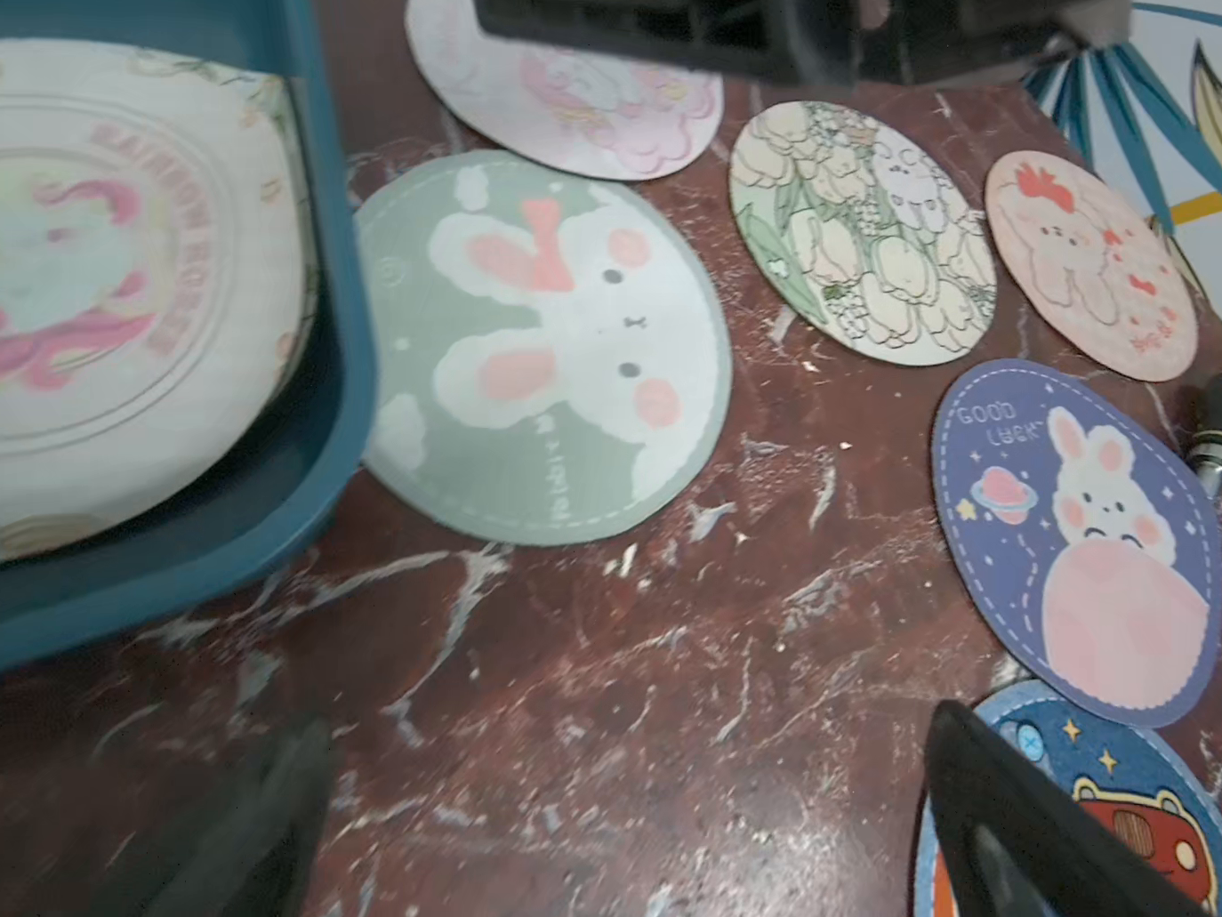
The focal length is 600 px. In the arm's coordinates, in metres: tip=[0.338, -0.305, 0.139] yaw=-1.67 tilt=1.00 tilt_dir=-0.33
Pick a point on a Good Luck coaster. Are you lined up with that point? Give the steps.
Good Luck coaster: pixel (1078, 518)
Spot straight below the gripper: (506, 727)
Error right in the picture ≈ 0.290 m
Error up in the picture ≈ 0.090 m
Picture right, in the arm's axes = (cos(yaw), sin(yaw)) = (cos(-1.67), sin(-1.67)) = (-0.099, -0.995)
Picture up, in the arm's axes = (-sin(yaw), cos(yaw)) = (0.995, -0.099)
Move = error right · picture right + error up · picture up = 0.290 · (-0.099, -0.995) + 0.090 · (0.995, -0.099) = (0.061, -0.297) m
Target = tip + move = (0.338, -0.305) + (0.061, -0.297) = (0.399, -0.602) m
Distance to move = √(0.061² + (-0.297)²) = 0.303 m
Lined up (within 0.02 m)? 0.303 ≥ 0.02, so no
